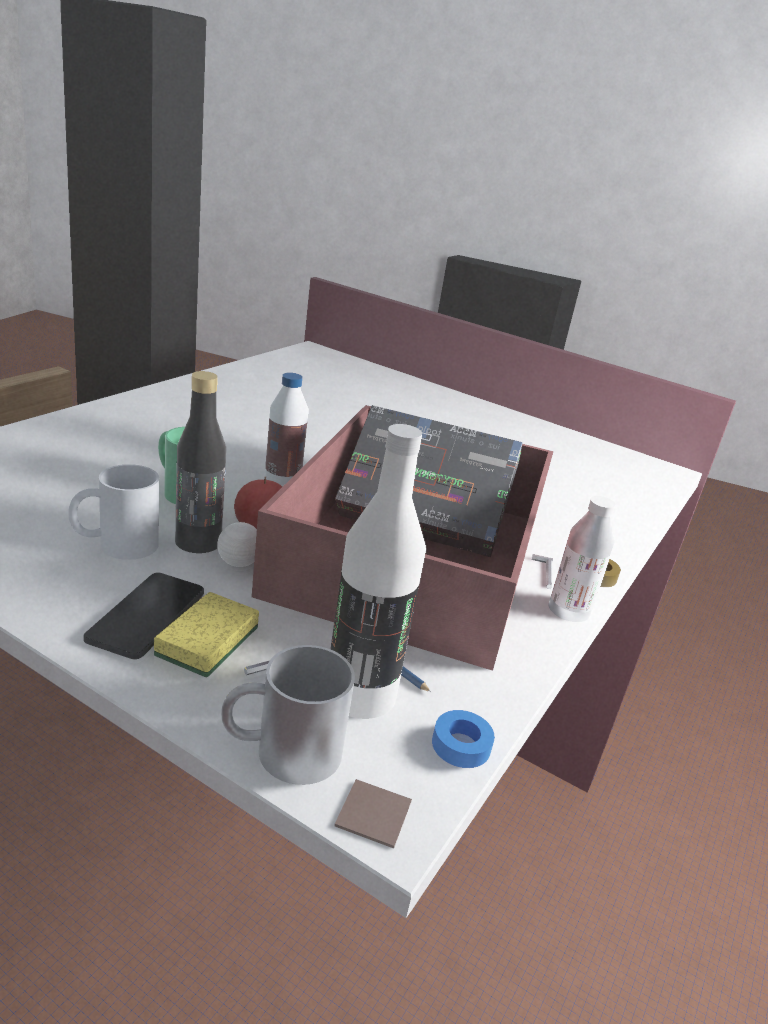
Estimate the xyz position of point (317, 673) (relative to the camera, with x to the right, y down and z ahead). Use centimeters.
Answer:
(-6.3, 15.3, 74.6)

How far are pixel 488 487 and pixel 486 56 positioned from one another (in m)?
2.989

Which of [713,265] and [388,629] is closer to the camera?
[388,629]

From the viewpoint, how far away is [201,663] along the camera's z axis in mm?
809

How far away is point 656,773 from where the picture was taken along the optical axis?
2.012 meters

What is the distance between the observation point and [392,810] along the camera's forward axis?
696 mm

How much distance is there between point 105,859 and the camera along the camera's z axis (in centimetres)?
157.7

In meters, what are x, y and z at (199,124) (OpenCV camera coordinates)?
(-0.454, -0.954, 1.935)

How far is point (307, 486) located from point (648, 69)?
305.4cm

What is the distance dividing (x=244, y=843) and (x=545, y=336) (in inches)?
103.17

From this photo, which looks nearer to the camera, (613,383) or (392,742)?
(392,742)

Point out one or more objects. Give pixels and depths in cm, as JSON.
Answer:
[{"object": "bottle", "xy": [381, 580], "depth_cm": 71.7}]

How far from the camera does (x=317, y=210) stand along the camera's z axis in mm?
3866

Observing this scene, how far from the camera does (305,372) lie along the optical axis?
66.75 inches

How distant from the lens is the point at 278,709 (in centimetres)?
67.9

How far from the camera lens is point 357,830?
672 millimetres

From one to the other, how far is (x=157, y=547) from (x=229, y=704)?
37.6 centimetres

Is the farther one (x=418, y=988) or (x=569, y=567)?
(x=418, y=988)
